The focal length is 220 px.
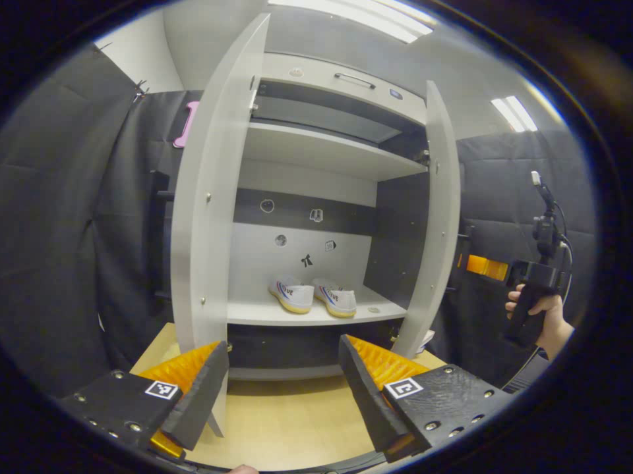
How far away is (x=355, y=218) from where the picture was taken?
77.2 cm

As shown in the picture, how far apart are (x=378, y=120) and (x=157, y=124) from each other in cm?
98.5

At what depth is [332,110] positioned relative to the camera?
1.714 feet

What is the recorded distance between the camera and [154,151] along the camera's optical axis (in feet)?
2.20

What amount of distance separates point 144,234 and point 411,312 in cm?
104.0

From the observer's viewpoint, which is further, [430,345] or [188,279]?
[430,345]

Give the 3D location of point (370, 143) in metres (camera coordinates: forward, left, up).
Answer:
(0.759, -0.235, 0.427)

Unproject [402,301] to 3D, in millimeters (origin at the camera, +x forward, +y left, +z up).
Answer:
(583, -272, -221)

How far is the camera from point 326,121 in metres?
0.60

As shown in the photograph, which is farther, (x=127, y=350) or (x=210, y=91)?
(x=127, y=350)

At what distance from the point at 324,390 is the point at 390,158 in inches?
31.44

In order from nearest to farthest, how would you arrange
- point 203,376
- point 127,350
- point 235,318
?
point 203,376 < point 235,318 < point 127,350

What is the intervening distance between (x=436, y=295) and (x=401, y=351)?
0.744 feet

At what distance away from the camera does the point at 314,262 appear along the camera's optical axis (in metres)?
0.73

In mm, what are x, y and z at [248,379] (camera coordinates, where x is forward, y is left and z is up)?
(458, 177, -478)

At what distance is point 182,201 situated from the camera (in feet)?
0.39

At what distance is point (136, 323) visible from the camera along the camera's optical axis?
638 mm

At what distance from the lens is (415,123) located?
19.61 inches

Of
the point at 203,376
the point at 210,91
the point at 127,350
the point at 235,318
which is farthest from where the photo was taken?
the point at 127,350

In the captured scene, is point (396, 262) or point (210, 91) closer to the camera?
point (210, 91)

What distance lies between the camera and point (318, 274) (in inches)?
29.16

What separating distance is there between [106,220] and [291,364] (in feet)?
3.29

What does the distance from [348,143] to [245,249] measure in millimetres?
483
